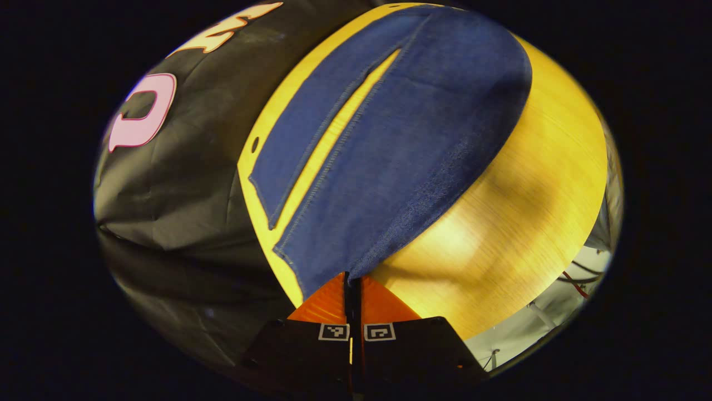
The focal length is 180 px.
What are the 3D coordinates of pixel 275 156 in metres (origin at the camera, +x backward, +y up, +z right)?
(-0.317, 0.107, -0.158)

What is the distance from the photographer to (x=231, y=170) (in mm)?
556

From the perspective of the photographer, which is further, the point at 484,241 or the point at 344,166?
the point at 344,166

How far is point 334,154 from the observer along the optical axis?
0.640ft

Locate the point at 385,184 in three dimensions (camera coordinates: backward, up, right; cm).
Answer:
(-14.8, 1.8, 2.6)

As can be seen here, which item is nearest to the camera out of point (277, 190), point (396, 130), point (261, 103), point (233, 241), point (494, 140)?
point (494, 140)

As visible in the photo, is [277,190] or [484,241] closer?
[484,241]

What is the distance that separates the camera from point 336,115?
0.215 metres

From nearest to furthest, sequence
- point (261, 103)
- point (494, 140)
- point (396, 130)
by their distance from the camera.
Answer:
point (494, 140) < point (396, 130) < point (261, 103)

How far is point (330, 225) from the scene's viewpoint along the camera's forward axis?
0.187 metres

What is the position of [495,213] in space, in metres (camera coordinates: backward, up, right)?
(-0.097, -0.008, 0.098)

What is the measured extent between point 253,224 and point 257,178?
123mm

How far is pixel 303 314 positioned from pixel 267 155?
36.9cm

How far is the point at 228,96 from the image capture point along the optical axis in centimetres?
34.2

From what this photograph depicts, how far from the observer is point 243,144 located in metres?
0.528

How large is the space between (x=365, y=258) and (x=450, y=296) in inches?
3.25

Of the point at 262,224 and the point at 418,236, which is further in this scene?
the point at 262,224

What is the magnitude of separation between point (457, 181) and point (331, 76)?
288 mm

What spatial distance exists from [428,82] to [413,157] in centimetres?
9.4

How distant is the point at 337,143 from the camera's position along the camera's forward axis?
0.633 feet

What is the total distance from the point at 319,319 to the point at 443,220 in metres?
0.112

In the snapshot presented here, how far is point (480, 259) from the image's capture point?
9.9 centimetres

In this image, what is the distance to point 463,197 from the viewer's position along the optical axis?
0.113 metres
